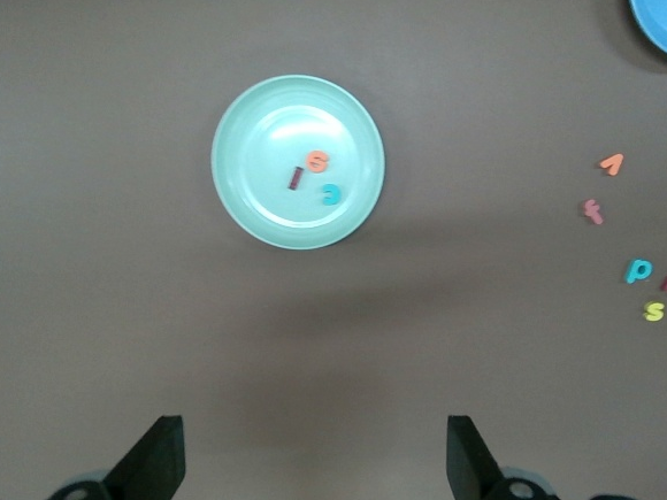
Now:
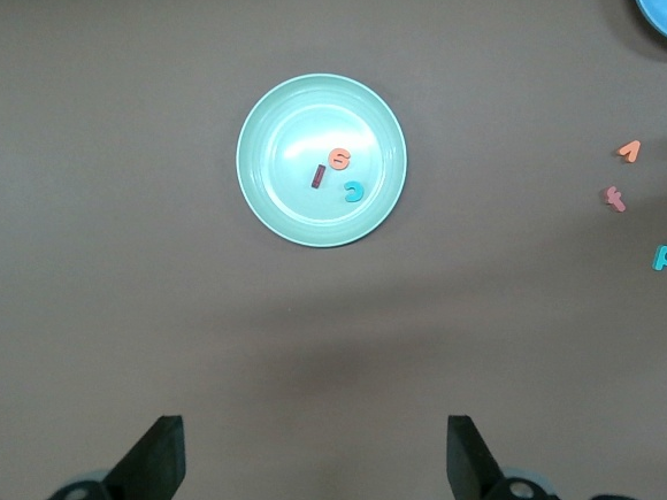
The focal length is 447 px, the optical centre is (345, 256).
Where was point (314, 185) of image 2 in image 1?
[291, 187]
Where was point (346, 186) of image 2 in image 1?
[324, 189]
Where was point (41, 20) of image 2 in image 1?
[10, 3]
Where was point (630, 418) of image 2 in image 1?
[590, 421]
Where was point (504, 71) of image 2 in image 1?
[489, 77]
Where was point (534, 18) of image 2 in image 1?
[524, 22]
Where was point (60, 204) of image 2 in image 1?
[37, 195]
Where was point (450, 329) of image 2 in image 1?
[421, 331]
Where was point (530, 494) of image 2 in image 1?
on the gripper
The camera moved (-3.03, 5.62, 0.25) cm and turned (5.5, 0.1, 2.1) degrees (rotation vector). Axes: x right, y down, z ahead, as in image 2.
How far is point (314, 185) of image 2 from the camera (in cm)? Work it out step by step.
In image 1: (291, 187)
Lens distortion: small
Corrected for the turn = (291, 187) rotated by (-5.5, -0.1, -2.1) degrees = (289, 232)
Parallax in y = 232 - 185 = 47 px
Pixels from centre = 232 - 256 = -24 px
Depth = (focal length * move down - pixels from centre * move ahead) / parallax = (447 * 5.62 - (-24) * 0.25) / 47 = (2512.14 - (-6)) / 47 = 2518.14 / 47 = 53.6 cm
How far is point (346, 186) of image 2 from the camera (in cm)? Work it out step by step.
In image 1: (324, 189)
Lens distortion: small
Corrected for the turn = (324, 189) rotated by (-5.5, -0.1, -2.1) degrees = (322, 233)
Parallax in y = 233 - 186 = 47 px
Pixels from centre = 233 - 256 = -23 px
Depth = (focal length * move down - pixels from centre * move ahead) / parallax = (447 * 5.62 - (-23) * 0.25) / 47 = (2512.14 - (-5.75)) / 47 = 2517.89 / 47 = 53.6 cm
